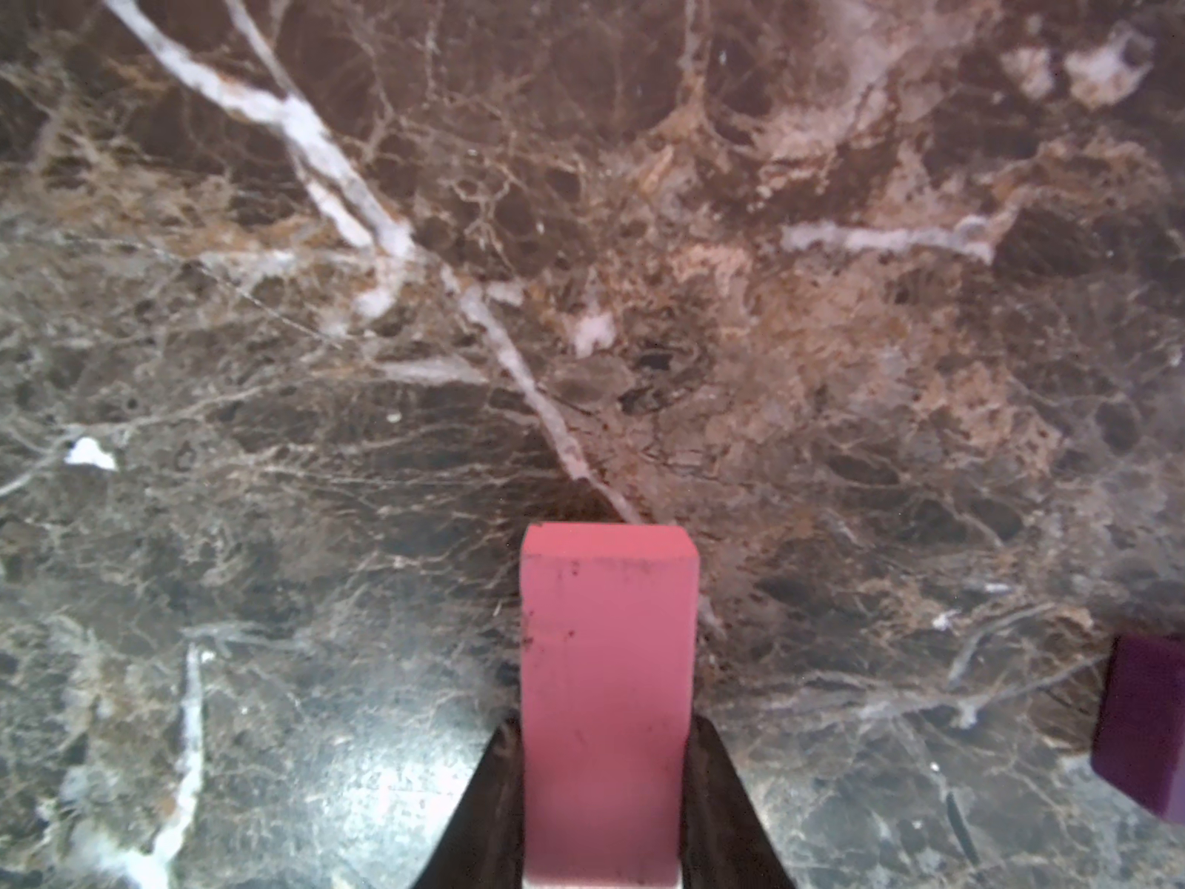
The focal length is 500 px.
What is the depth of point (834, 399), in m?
0.100
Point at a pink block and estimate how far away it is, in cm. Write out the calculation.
Position in the image: (606, 578)
Opposite edges: (522, 703), (690, 705)
Apparent span = √((690 - 522)² + (705 - 703)²) = 168 px
True span ≈ 2.9 cm
Depth = focal length × true span / apparent span = 500 × 2.9 / 168 = 8.6 cm
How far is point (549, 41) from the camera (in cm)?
9.5
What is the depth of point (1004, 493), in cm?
10.3
